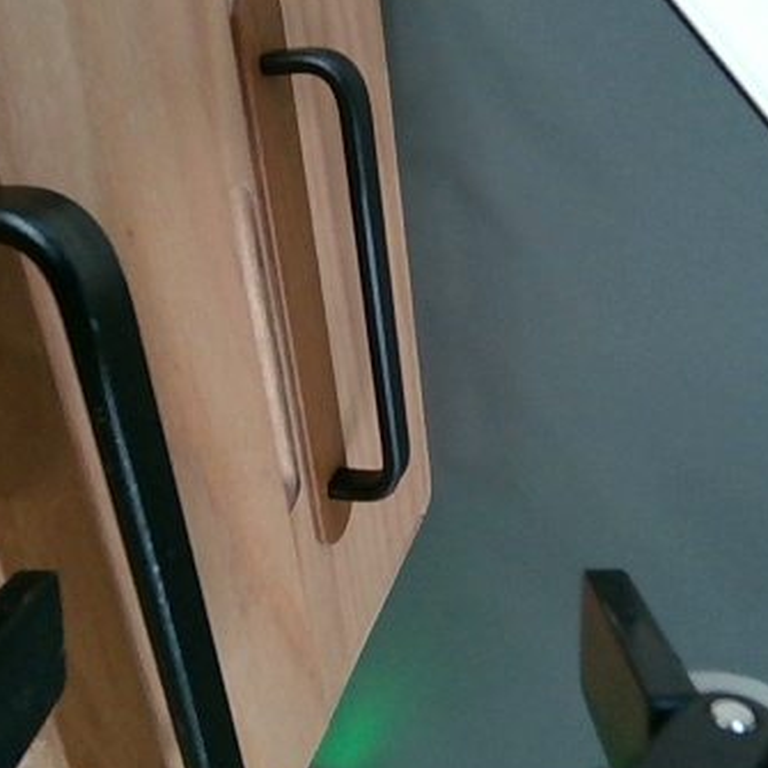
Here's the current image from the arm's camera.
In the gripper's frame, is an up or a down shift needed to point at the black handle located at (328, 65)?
up
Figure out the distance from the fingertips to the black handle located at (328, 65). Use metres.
0.172 m
